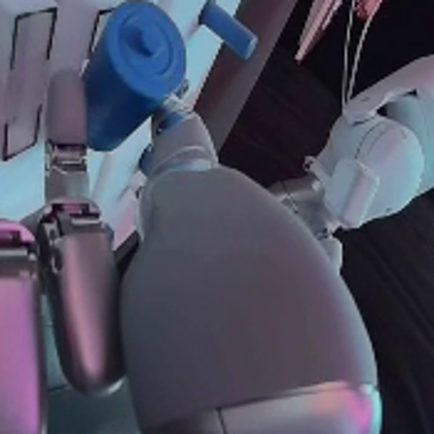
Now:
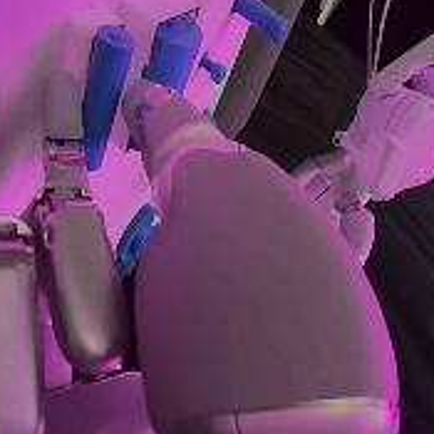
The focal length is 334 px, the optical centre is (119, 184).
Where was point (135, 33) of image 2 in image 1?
[77, 19]
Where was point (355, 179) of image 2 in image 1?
[324, 207]
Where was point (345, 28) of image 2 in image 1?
[322, 65]
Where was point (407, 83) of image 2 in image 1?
[381, 110]
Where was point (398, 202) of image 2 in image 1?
[366, 233]
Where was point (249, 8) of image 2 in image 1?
[218, 22]
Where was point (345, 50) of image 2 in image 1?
[321, 87]
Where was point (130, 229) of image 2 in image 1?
hidden
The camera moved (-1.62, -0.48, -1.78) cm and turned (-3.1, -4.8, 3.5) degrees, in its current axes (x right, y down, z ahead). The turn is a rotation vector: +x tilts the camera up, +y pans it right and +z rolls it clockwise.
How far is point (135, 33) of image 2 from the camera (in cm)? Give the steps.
Same point in image 1: (77, 19)
Lens distortion: too large to triangulate
Depth by eye ~ 14.1 cm
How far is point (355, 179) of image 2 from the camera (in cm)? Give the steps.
Same point in image 1: (324, 207)
Lens distortion: too large to triangulate
Depth by eye ~ 30.1 cm
